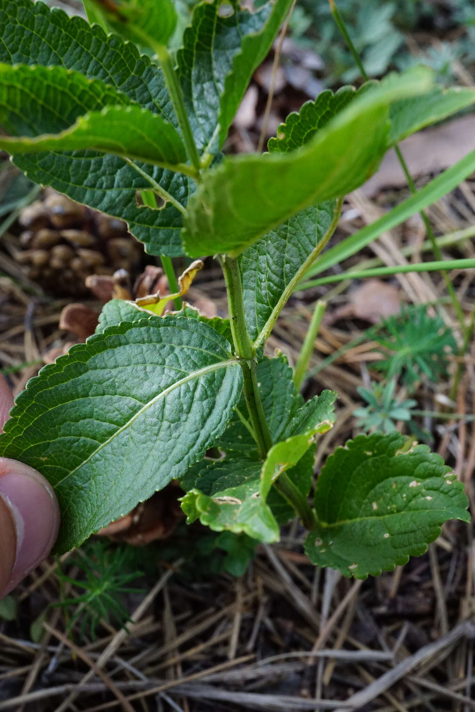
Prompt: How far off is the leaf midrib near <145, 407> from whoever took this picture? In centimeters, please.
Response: Around 16.8 cm.

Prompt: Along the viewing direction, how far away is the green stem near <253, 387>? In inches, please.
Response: Roughly 7.0 in from the viewpoint.

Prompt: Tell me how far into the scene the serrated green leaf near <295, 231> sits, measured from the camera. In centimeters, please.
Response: Close to 17.9 cm.

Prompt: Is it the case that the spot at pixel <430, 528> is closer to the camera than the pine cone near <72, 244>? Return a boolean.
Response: True

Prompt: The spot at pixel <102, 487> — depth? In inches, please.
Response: 6.7 in.

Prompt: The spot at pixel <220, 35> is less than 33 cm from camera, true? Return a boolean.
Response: True

